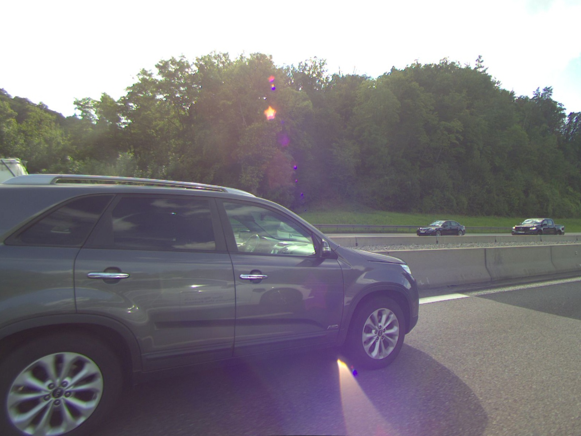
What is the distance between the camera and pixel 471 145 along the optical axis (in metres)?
76.1

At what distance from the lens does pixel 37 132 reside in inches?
1608

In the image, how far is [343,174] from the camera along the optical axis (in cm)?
5686

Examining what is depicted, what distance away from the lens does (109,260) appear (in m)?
2.48

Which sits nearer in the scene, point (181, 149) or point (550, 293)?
point (550, 293)

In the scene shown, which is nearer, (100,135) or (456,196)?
(100,135)

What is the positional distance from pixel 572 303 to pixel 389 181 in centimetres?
5463

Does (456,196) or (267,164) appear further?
(456,196)

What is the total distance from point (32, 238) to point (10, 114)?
45.9 m

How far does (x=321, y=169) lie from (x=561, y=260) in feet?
161

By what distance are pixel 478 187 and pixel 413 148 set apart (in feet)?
50.4

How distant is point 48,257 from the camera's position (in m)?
2.31

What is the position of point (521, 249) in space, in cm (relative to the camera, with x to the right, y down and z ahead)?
(688, 91, 1026)

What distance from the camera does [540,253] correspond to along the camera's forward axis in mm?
10772

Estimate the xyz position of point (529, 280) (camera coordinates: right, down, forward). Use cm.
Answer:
(606, 152, 876)

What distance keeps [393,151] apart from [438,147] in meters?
19.7

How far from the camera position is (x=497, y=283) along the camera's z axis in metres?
8.34

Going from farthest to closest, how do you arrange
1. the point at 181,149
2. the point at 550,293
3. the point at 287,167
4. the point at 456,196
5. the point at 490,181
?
the point at 490,181 → the point at 456,196 → the point at 181,149 → the point at 287,167 → the point at 550,293

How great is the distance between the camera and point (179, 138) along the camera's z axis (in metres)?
52.1

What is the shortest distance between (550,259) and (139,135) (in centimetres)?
4793

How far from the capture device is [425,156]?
7455cm

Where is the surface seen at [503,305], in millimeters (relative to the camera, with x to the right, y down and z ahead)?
(3789, 1485, 6162)

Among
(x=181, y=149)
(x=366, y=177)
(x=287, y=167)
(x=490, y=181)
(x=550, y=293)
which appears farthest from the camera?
(x=490, y=181)
